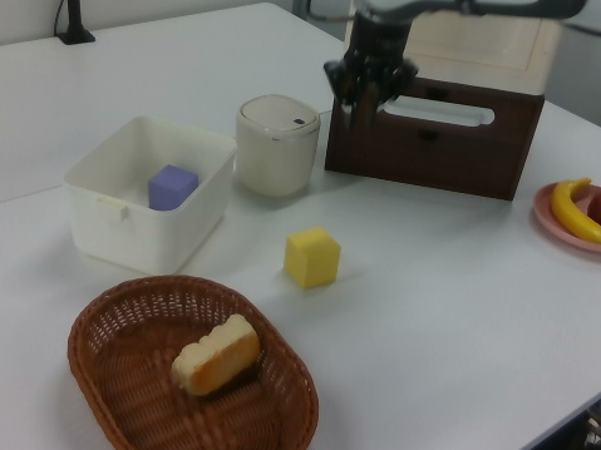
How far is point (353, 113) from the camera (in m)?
1.056
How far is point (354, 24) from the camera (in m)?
0.981
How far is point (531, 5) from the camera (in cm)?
69.1
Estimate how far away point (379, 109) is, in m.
1.066
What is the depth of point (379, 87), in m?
1.041
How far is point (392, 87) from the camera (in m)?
1.066
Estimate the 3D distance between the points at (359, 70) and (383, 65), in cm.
3.3
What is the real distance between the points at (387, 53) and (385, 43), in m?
0.015
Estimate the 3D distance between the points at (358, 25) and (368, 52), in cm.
3.5
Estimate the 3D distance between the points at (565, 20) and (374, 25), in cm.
30.2
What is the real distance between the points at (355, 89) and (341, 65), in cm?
4.1
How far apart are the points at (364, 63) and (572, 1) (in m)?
0.368
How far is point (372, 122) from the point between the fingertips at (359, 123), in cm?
1.8
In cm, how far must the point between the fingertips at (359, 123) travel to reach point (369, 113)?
2.0
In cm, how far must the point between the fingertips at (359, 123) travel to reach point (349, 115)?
3.0
